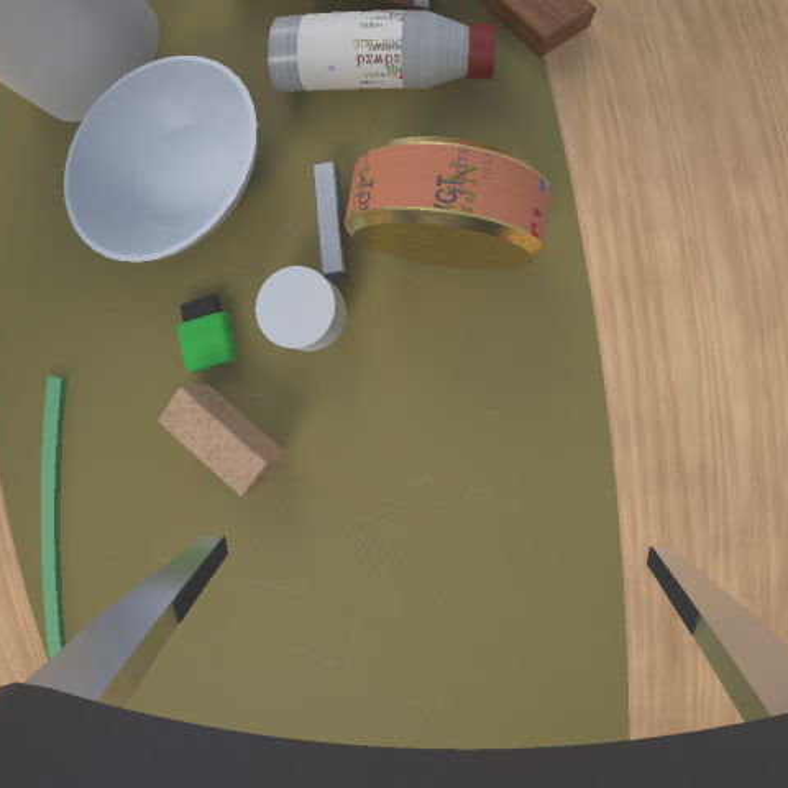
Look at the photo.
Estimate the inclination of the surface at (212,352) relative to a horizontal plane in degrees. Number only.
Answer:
2
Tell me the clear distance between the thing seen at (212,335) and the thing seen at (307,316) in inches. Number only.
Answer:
1
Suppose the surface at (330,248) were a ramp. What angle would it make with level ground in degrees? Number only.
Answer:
0
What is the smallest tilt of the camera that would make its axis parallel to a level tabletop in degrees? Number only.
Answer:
85
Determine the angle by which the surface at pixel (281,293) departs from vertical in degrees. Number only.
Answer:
90
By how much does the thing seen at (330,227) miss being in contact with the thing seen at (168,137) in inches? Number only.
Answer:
1
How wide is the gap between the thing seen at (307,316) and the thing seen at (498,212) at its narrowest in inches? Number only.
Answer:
1
